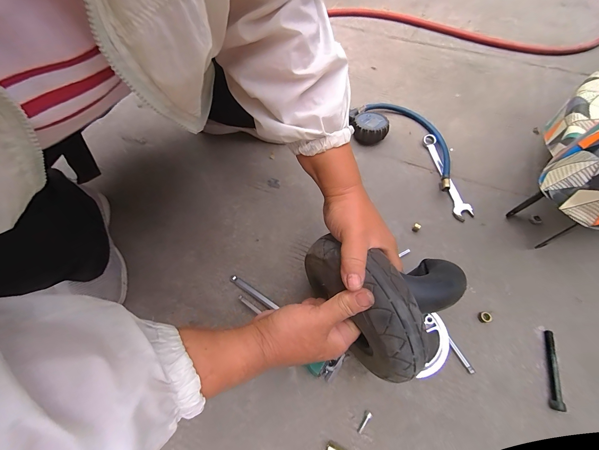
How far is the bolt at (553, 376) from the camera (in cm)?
36.8
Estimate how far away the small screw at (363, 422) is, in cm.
35.0
